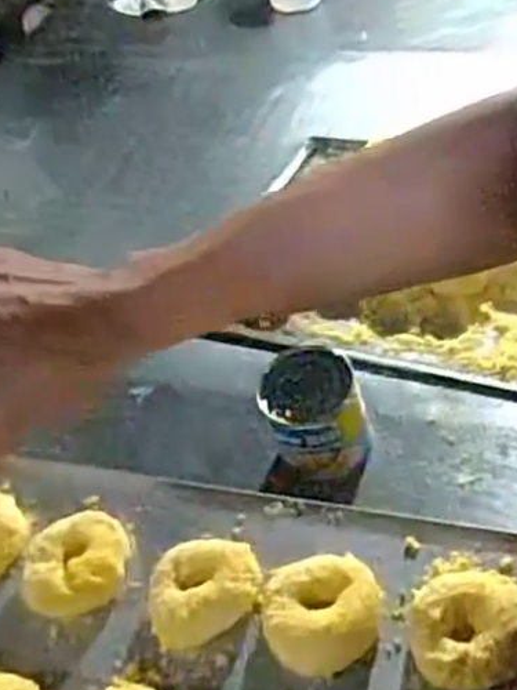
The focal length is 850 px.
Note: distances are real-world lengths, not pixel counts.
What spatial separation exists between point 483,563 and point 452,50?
32.34 inches

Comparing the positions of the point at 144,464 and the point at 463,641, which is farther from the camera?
the point at 144,464

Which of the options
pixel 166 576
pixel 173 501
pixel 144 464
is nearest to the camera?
pixel 166 576

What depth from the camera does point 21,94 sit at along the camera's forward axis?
3.572ft

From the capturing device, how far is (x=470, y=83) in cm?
113.3

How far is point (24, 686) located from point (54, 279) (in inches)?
8.63

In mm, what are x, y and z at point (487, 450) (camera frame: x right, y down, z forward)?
(174, 80, 627)

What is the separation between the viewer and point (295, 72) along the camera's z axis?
1.099 metres

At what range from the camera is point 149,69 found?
1.144m

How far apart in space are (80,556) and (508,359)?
36.5cm

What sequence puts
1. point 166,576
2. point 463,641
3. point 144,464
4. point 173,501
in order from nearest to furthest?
point 463,641 → point 166,576 → point 173,501 → point 144,464

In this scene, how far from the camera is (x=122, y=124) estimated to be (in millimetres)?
1063

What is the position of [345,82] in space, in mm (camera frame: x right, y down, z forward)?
(114, -339, 1076)

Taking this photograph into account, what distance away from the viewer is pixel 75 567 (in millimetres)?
505

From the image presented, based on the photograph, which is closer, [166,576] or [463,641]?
[463,641]

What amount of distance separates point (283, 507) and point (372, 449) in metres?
0.145

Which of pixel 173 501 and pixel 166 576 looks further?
pixel 173 501

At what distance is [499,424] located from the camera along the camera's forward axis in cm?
63.9

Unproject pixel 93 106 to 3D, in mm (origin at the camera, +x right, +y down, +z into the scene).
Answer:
(-200, -296, 1074)

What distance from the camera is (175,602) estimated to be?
47.8 cm

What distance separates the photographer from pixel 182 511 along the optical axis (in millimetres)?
553

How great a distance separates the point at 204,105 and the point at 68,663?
0.765 metres

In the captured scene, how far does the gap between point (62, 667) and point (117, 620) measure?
38 millimetres
